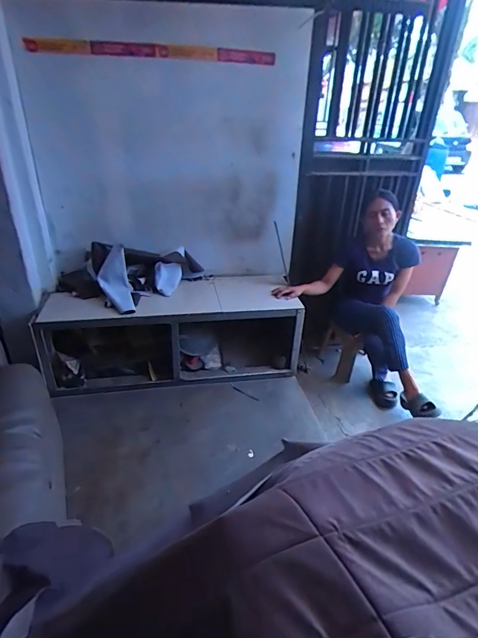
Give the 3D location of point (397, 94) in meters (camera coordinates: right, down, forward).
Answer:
(0.796, -1.130, 1.918)

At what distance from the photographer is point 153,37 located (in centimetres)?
137.1

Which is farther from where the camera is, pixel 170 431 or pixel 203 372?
pixel 203 372

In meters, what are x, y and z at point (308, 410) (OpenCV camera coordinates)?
(0.301, 0.397, 1.647)

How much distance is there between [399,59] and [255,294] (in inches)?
51.54

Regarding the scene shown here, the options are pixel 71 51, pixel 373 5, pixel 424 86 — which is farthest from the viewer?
pixel 424 86

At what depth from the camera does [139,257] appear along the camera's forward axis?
1.77m

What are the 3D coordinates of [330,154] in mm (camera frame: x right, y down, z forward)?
(446, -798, 1850)

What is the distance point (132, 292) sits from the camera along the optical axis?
1752 mm

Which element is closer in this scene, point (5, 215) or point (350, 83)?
point (5, 215)

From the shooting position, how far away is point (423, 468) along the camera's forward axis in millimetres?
605

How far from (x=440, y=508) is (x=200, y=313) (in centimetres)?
126.3

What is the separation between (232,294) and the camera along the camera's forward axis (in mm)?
1917

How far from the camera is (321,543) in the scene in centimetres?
46.0

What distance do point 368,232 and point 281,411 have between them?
99.9cm

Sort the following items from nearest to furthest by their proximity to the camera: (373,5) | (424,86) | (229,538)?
(229,538) → (373,5) → (424,86)

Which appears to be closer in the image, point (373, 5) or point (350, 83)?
point (373, 5)

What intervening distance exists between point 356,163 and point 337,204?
214 millimetres

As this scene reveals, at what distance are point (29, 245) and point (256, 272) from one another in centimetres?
112.4

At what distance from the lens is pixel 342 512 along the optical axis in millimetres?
518

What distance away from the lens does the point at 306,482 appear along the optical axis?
577 millimetres

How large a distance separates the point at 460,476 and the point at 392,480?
10.2cm

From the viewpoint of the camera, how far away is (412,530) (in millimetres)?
491
